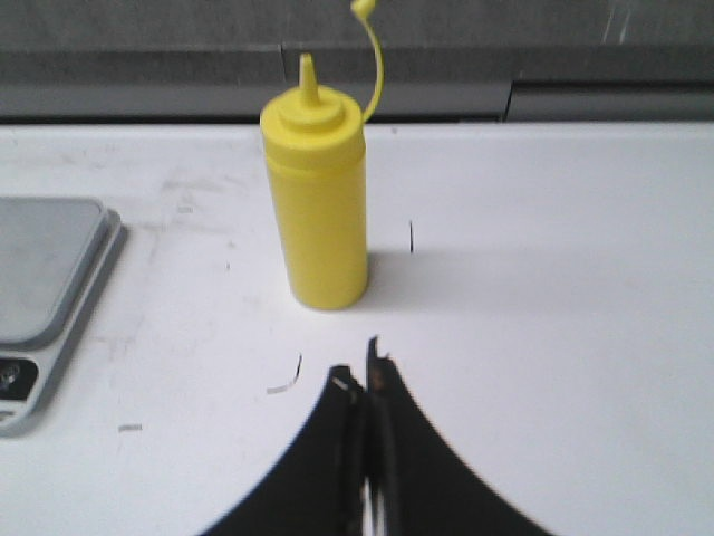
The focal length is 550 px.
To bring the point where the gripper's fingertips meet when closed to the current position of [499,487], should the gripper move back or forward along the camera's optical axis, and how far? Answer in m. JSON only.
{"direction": "forward", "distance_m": 0.216}

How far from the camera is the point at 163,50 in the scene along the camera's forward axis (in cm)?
52.0

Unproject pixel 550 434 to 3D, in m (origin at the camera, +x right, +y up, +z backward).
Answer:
(0.125, -0.114, -0.352)

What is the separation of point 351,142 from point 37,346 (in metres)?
0.261

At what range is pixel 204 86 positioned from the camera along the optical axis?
553mm

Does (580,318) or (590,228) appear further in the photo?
(590,228)

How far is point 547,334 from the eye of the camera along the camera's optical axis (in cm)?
40.1

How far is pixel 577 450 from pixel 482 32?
1.222ft

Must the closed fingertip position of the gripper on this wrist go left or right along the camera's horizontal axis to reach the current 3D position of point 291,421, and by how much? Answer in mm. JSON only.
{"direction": "left", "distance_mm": 44}

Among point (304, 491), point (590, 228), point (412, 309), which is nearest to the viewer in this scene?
point (304, 491)

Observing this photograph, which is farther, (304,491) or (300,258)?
(300,258)

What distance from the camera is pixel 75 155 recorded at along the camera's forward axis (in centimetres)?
55.5

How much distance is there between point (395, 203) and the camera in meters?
0.498

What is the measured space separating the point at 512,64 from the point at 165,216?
34.9 cm

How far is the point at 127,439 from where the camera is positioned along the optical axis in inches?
14.16

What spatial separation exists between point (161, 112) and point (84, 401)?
0.323 metres

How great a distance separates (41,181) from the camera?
1.740 feet

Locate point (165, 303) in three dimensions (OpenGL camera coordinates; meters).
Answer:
(-0.147, -0.038, -0.431)

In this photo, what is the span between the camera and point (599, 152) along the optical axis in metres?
0.535

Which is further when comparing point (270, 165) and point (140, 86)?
point (140, 86)

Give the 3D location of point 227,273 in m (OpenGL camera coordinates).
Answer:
(-0.103, -0.015, -0.449)

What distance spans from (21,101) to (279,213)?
39.7 cm

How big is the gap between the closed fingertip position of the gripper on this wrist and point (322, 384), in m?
0.272

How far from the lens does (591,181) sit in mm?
509

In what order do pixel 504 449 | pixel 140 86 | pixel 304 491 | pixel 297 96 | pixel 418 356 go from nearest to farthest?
pixel 304 491 < pixel 297 96 < pixel 504 449 < pixel 418 356 < pixel 140 86

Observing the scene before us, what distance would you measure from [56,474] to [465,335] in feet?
0.933

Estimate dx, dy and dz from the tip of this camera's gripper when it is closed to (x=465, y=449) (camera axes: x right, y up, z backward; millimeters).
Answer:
(68, -90, -231)
